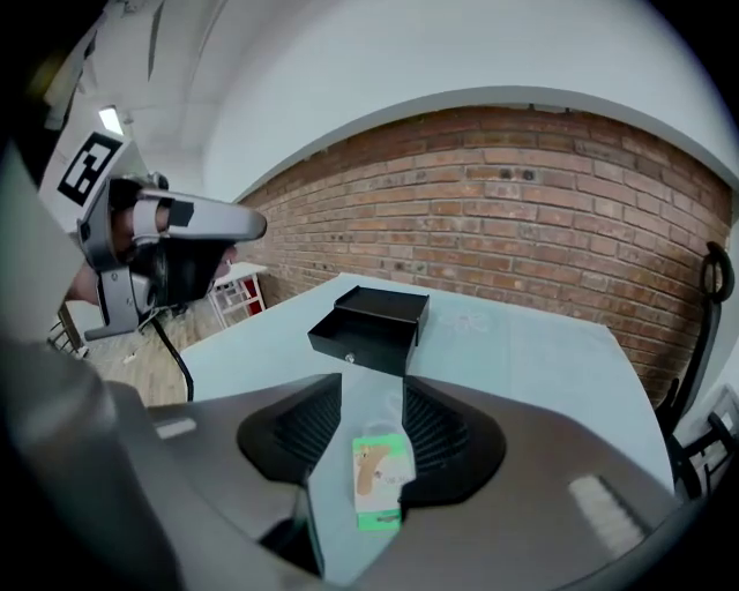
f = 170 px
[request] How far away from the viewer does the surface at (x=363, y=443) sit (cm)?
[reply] The camera is 19.5cm from the surface at (x=363, y=443).
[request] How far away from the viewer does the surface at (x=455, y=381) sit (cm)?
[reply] The camera is 30.0cm from the surface at (x=455, y=381).
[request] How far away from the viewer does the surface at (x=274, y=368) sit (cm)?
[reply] The camera is 34.7cm from the surface at (x=274, y=368).
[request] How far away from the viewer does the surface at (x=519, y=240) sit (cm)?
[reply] The camera is 44.8cm from the surface at (x=519, y=240).
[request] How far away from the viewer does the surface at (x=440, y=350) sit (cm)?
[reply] The camera is 38.5cm from the surface at (x=440, y=350).
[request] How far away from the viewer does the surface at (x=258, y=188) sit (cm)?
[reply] The camera is 121.7cm from the surface at (x=258, y=188).
